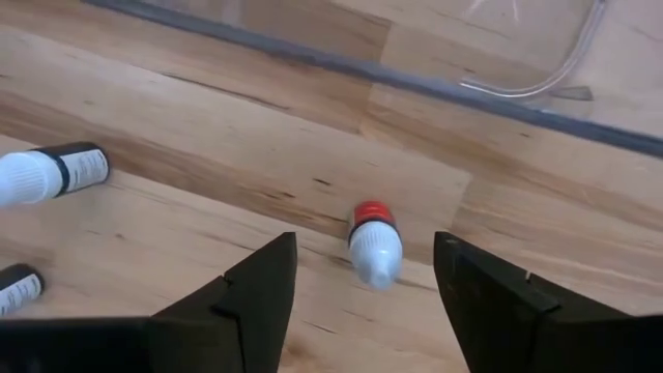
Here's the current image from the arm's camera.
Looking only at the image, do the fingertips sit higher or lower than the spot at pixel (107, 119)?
Lower.
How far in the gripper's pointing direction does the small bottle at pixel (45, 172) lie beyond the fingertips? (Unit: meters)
0.011 meters.
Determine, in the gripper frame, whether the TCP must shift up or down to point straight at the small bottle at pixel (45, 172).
Up.
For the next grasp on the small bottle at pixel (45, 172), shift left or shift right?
Left.
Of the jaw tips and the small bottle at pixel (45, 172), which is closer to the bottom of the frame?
The jaw tips.
